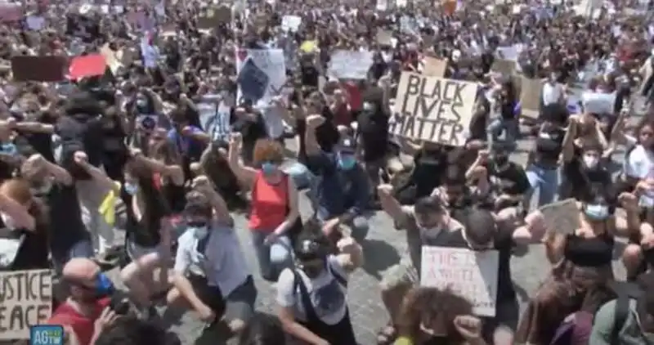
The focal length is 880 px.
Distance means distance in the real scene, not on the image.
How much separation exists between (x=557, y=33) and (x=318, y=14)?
7.49 meters

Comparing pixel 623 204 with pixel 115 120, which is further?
pixel 115 120

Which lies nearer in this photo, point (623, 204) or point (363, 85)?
point (623, 204)

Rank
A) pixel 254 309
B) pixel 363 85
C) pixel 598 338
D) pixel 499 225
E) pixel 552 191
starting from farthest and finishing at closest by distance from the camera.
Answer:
pixel 363 85, pixel 552 191, pixel 254 309, pixel 499 225, pixel 598 338

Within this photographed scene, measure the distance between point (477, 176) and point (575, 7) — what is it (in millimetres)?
31218

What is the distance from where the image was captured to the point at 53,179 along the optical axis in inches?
257

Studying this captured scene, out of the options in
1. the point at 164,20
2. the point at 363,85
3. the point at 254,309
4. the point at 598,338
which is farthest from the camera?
the point at 164,20

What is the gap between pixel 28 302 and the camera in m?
4.65

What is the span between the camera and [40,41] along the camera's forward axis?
17031mm

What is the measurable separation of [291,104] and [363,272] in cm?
475

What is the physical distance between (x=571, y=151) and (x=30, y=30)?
660 inches

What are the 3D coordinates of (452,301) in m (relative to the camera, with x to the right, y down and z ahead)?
(0.62, 0.64, 4.36)

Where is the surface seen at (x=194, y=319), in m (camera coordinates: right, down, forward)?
(-1.00, 1.11, 6.65)

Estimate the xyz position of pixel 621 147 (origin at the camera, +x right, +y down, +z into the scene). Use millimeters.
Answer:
(4137, -350, 12367)

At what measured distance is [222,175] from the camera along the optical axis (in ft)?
30.3

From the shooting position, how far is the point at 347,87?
10602mm

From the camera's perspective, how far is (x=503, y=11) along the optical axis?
34.5 m

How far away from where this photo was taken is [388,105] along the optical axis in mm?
9477

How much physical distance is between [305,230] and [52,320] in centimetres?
151

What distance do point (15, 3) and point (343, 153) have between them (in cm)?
1971

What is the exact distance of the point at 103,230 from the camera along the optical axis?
761 cm

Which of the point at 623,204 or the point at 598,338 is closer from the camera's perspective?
the point at 598,338

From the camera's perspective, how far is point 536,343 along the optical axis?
489cm
